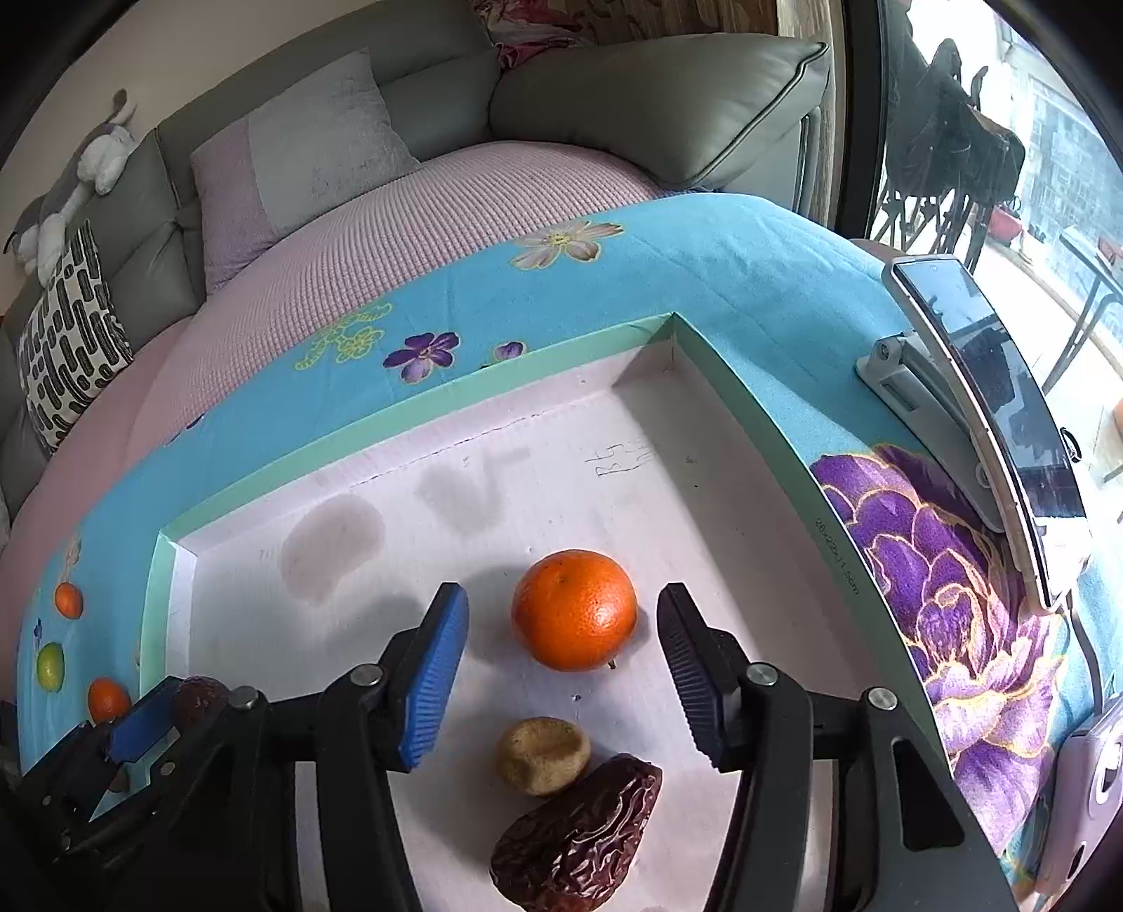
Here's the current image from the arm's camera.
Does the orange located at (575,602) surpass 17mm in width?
yes
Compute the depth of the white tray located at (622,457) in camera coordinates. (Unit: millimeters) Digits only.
167
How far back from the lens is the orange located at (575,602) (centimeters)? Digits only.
11.0
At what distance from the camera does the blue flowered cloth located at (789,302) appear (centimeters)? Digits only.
20.3
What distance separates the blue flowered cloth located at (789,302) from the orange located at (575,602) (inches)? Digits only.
8.1
